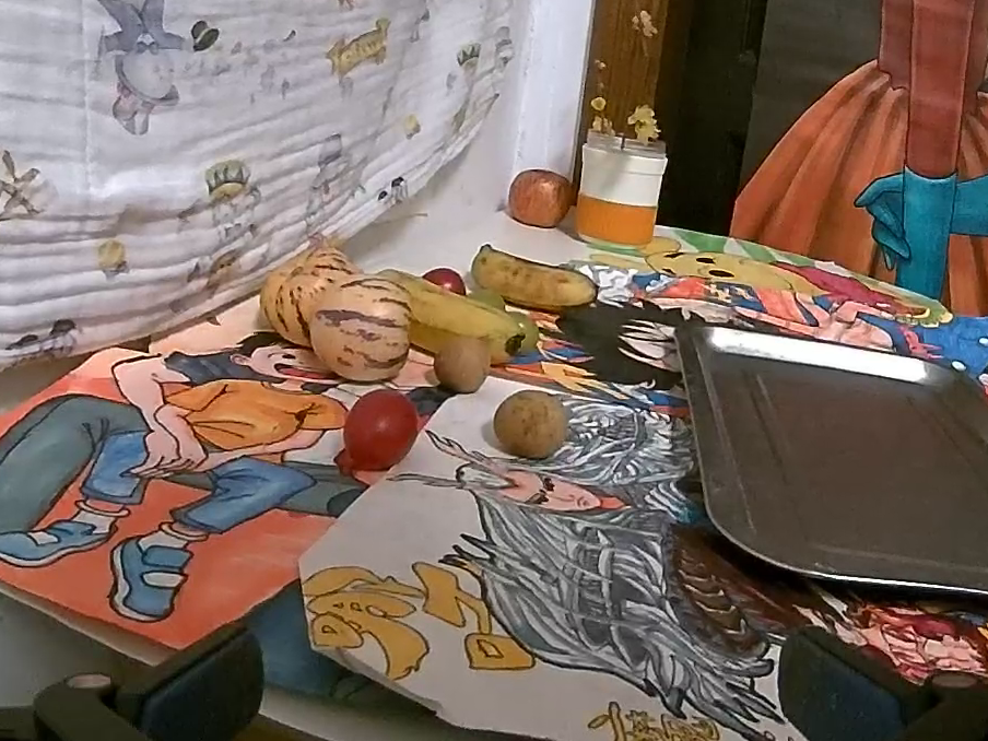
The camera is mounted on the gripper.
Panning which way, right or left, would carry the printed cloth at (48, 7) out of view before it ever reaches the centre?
right
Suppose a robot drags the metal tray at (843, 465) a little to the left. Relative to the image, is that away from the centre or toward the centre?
toward the centre
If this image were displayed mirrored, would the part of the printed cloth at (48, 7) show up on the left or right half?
right
